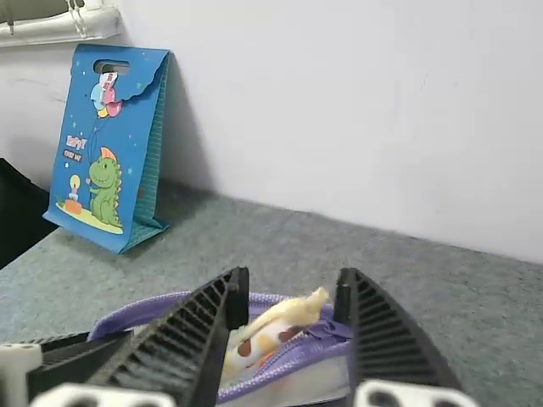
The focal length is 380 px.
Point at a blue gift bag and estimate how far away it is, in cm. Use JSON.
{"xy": [111, 144], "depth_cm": 51.9}
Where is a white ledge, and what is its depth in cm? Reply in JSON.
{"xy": [52, 21], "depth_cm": 52.1}
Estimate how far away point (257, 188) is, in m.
0.550
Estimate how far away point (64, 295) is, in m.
0.483
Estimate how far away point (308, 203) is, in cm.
51.4
